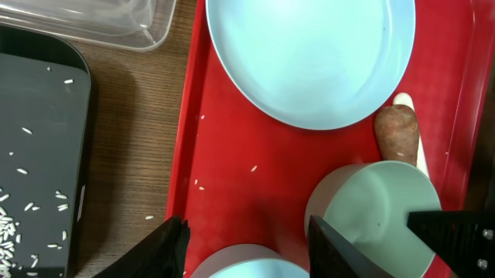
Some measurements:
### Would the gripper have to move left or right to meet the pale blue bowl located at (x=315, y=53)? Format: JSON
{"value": "right"}

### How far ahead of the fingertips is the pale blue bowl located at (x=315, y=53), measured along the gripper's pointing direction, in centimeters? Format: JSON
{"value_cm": 16}

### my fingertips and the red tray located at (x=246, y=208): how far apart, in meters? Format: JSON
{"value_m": 0.12}

